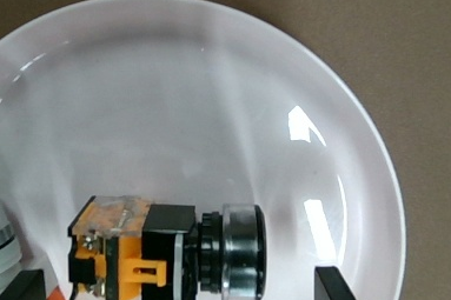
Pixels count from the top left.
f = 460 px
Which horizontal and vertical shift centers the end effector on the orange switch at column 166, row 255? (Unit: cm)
Left 0.4 centimetres / up 1.4 centimetres.
